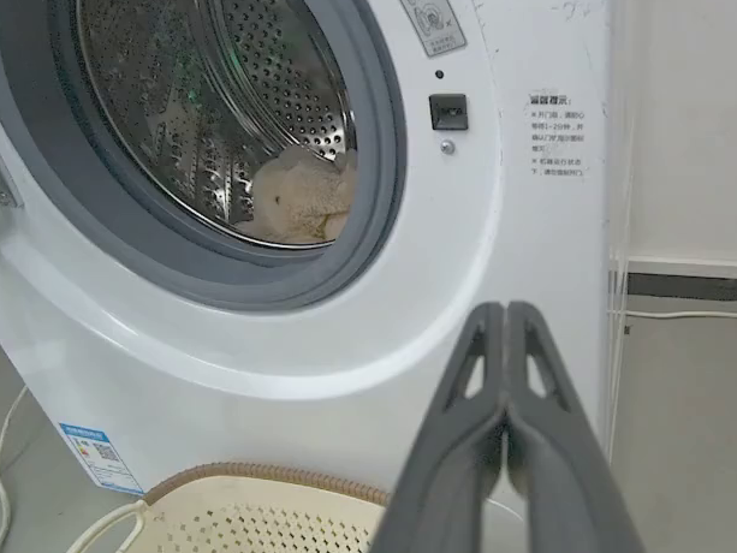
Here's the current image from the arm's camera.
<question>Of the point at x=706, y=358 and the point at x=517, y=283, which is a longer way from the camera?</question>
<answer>I think the point at x=706, y=358.</answer>
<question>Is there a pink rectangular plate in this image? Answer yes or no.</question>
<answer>no</answer>
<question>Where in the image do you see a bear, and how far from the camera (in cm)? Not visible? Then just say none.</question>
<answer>x=302, y=201, 64 centimeters</answer>
